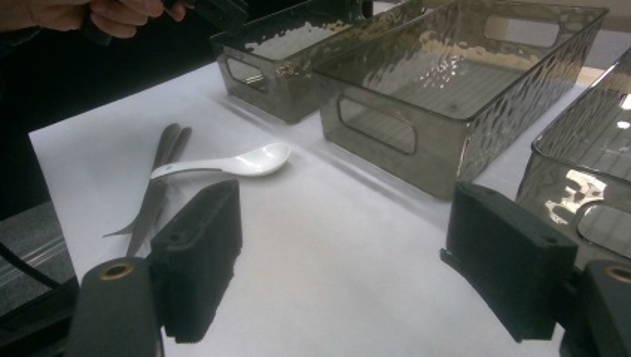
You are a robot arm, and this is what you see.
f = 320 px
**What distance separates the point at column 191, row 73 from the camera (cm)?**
52.9 centimetres

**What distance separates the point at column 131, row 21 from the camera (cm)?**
28.4 centimetres

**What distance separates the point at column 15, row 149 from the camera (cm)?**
108.8 centimetres

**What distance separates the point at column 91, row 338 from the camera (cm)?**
4.9 centimetres

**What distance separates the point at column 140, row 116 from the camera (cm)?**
43.5 centimetres

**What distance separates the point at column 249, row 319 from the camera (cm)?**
20.4 centimetres

